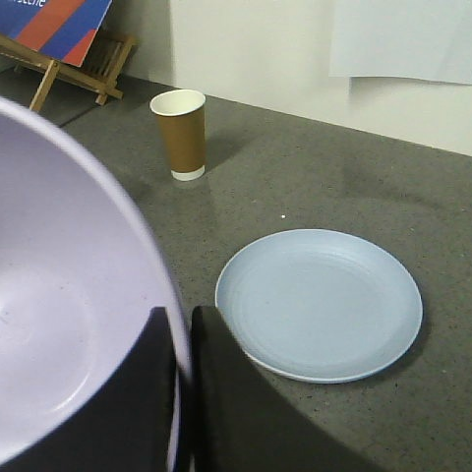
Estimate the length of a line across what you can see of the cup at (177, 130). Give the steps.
Physical size ~ 14.5 cm
Opposite edges: (177, 89), (177, 179)
Size in pixels = 179 - 89 = 90 px
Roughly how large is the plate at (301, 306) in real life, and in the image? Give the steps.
Physical size ~ 21.3 cm
Opposite edges: (217, 306), (421, 306)
Size in pixels = 421 - 217 = 204 px
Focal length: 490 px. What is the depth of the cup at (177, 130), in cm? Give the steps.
Distance = focal length * physical size / size in pixels = 490 * 14.5 / 90 = 78.9 cm
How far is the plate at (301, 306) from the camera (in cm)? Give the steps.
Distance = focal length * physical size / size in pixels = 490 * 21.3 / 204 = 51.2 cm
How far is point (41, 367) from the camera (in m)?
0.16
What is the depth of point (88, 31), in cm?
90.1
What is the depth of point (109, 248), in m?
0.14
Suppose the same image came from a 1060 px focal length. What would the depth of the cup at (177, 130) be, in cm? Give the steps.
Distance = focal length * physical size / size in pixels = 1060 * 14.5 / 90 = 170.8 cm
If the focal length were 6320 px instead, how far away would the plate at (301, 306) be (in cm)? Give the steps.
Distance = focal length * physical size / size in pixels = 6320 * 21.3 / 204 = 659.9 cm
